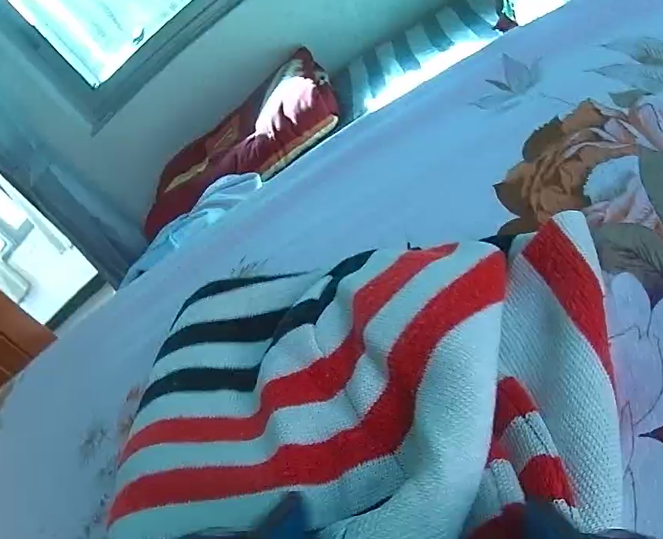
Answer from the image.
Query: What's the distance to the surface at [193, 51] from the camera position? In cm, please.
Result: 179.3cm
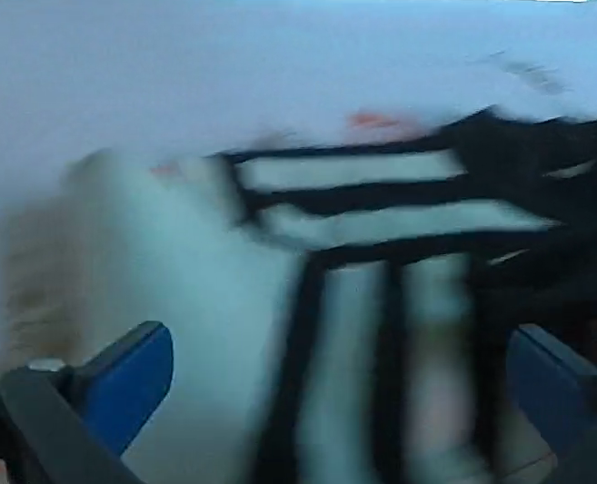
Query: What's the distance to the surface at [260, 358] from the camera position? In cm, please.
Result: 24.5cm
